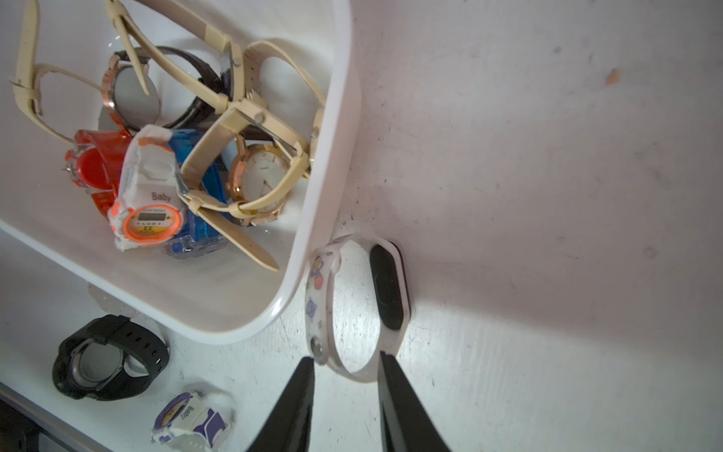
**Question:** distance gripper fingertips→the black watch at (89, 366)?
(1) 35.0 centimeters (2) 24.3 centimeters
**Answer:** 2

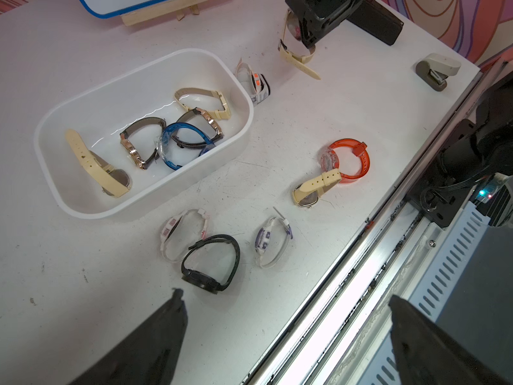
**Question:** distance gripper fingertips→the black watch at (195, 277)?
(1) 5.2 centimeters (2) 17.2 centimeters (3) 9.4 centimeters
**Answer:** 2

